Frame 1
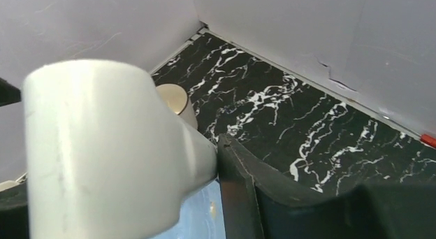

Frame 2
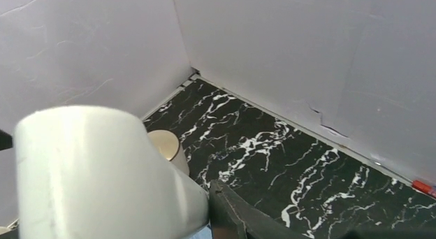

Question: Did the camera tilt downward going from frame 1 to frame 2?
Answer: No

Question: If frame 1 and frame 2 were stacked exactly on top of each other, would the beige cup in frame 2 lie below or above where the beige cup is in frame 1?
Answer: Below

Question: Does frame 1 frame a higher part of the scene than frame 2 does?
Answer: No

